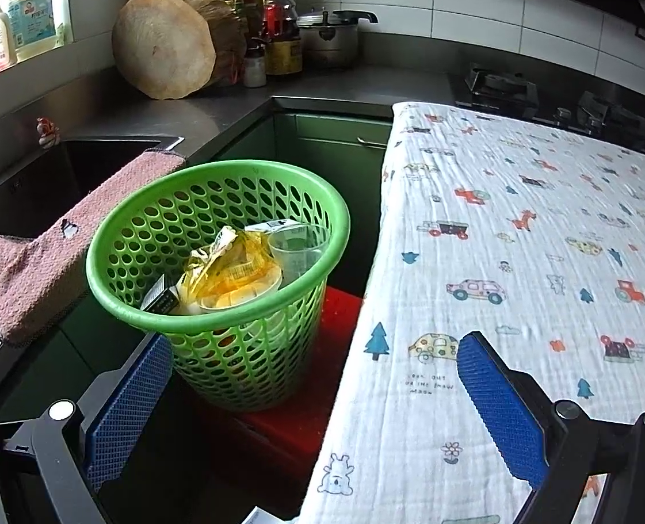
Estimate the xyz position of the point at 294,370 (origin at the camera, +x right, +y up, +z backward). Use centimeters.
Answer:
(-3.2, -12.7, -40.2)

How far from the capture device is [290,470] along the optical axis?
1.501ft

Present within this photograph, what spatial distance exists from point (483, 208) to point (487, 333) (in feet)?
0.60

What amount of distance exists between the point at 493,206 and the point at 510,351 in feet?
0.68

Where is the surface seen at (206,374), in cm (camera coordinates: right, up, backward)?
(-11.6, -11.5, -33.2)

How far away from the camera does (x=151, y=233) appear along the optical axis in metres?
0.41

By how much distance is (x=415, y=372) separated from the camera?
0.23 meters

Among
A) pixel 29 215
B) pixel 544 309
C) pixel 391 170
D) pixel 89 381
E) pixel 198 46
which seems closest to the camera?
pixel 544 309

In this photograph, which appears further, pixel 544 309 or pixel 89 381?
pixel 89 381

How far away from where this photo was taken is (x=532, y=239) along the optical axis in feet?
1.10

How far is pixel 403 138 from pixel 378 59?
75.8 centimetres

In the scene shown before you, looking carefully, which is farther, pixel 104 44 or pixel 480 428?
pixel 104 44

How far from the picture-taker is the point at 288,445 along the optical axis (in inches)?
16.41

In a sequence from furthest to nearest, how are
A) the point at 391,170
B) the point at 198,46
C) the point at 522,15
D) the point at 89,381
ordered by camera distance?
1. the point at 522,15
2. the point at 198,46
3. the point at 391,170
4. the point at 89,381

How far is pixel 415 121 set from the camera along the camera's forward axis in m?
0.59

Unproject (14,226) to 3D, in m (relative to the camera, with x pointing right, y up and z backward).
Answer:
(-0.653, 0.060, -0.539)

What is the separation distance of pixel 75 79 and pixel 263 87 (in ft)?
1.74

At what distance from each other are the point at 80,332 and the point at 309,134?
2.203ft

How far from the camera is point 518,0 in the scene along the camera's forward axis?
818 millimetres

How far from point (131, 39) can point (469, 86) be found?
0.96m

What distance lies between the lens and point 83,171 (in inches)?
26.31

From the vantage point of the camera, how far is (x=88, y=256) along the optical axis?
11.62 inches
